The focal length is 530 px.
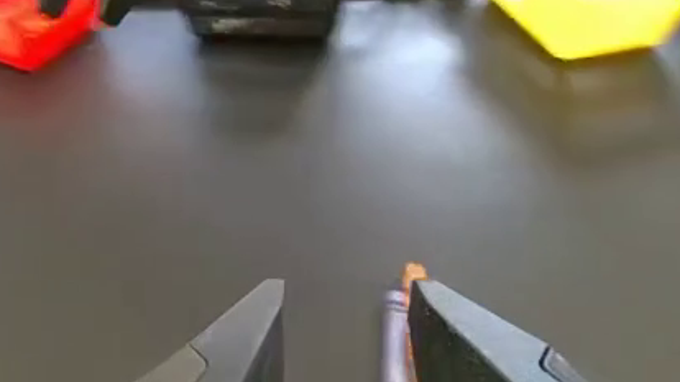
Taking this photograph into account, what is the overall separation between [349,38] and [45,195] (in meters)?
0.279

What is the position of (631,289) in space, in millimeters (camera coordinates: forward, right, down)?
(282, 146, 50)

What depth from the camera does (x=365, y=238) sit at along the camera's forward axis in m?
0.300

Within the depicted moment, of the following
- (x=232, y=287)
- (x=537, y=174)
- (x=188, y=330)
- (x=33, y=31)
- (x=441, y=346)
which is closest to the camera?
(x=441, y=346)

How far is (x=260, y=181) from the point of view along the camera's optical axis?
0.332 m

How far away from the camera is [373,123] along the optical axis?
379 millimetres

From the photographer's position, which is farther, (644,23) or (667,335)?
(644,23)

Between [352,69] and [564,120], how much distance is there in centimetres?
15.9

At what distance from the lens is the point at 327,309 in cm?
26.4

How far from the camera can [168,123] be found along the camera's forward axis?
0.375 m

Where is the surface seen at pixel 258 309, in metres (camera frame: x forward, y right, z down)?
(0.087, -0.014, 0.020)

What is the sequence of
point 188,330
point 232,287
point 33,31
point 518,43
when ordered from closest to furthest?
point 188,330 → point 232,287 → point 33,31 → point 518,43

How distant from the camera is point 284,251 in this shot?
0.291m

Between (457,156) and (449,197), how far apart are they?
40mm

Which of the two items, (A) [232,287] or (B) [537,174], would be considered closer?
(A) [232,287]

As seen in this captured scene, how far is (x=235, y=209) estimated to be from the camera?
12.37 inches

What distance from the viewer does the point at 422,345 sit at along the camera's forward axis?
0.310ft

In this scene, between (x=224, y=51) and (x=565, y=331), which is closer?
(x=565, y=331)

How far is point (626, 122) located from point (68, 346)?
0.380 metres

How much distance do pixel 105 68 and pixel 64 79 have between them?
3.4 cm

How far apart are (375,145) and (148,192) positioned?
15.1cm

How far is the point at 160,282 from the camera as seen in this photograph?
272mm

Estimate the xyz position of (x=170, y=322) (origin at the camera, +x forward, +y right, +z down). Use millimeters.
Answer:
(254, -85, 65)
